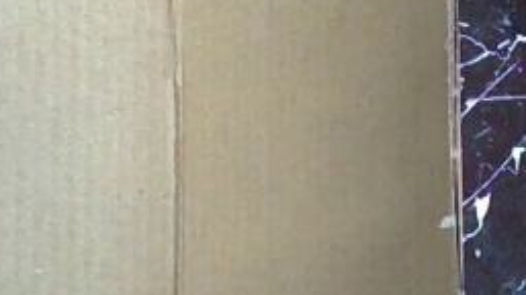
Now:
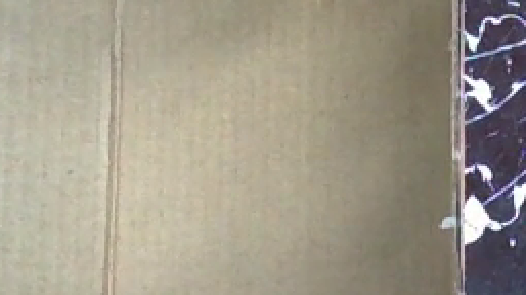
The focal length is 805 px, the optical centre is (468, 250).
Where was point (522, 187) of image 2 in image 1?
[484, 199]
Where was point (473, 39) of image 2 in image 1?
hidden
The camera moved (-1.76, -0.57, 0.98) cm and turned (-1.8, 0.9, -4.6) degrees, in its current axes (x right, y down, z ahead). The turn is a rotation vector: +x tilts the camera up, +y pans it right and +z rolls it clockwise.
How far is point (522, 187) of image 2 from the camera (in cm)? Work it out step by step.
In image 1: (484, 199)
Lens distortion: small
Corrected for the turn = (484, 199) rotated by (1.8, -0.9, 4.6) degrees = (476, 175)
Shift in x = 476 - 522 = -46 px
Pixels from centre = 476 - 468 = 8 px
Depth = (focal length × move right - pixels from centre × move ahead) / shift = (805 × (-1.76) - 8 × 0.98) / (-46) = (-1416.8 - 7.84) / (-46) = -1424.64 / (-46) = 31.0 cm
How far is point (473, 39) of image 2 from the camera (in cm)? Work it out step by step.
In image 1: hidden, so can't triangulate
Depth ≈ 29.4 cm
